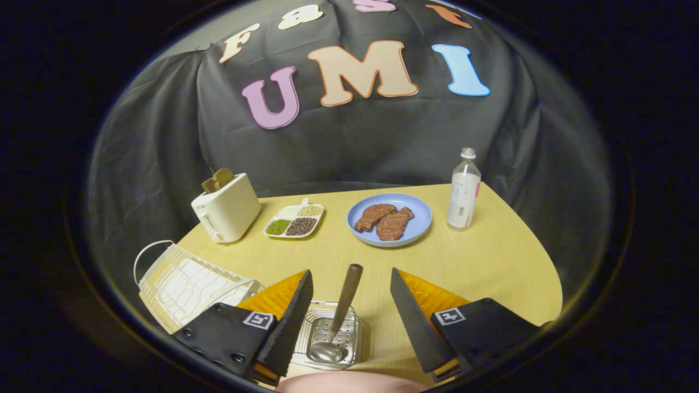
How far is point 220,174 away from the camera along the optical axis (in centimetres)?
44.0

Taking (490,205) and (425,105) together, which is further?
(425,105)

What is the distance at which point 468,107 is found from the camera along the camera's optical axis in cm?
45.8

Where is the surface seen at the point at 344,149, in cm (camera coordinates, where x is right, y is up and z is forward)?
(-2.9, 23.6, 65.5)

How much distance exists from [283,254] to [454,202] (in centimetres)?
39.3

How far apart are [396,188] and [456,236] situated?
0.29m

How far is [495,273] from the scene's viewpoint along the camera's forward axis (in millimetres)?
209

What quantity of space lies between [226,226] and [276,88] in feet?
2.14

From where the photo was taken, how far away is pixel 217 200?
377 mm

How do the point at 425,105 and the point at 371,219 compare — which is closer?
the point at 371,219

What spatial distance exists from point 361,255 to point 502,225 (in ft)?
1.09

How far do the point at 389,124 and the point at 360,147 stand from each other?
149 millimetres

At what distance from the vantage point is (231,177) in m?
0.49

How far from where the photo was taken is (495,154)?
507mm

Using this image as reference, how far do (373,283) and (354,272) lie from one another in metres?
0.16

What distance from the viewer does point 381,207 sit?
441mm

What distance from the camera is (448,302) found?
0.08m

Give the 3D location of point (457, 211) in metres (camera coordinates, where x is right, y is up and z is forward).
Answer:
(0.216, -0.019, 0.324)

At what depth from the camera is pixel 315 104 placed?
57.9 cm

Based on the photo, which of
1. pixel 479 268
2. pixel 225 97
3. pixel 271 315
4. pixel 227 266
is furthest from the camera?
pixel 225 97

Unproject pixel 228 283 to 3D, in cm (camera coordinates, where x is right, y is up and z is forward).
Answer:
(-27.0, -20.0, 28.3)

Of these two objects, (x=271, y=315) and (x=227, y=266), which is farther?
(x=227, y=266)

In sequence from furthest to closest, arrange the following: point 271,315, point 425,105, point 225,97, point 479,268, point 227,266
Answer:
point 225,97 > point 425,105 > point 227,266 > point 479,268 > point 271,315
